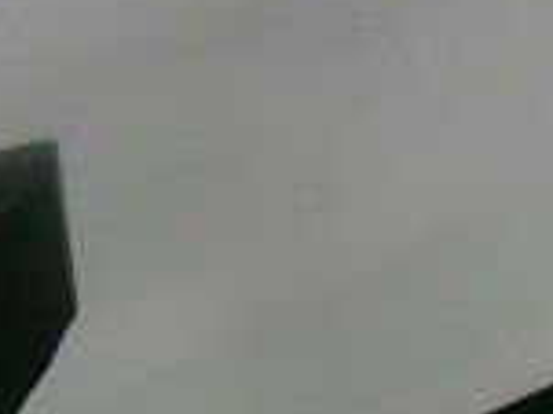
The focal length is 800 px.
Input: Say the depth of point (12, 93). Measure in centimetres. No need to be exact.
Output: ~19 centimetres.
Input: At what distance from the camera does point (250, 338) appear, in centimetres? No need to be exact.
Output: ~22 centimetres.
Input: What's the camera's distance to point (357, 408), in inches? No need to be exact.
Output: ~9 inches.
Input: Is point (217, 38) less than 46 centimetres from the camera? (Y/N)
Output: Y.
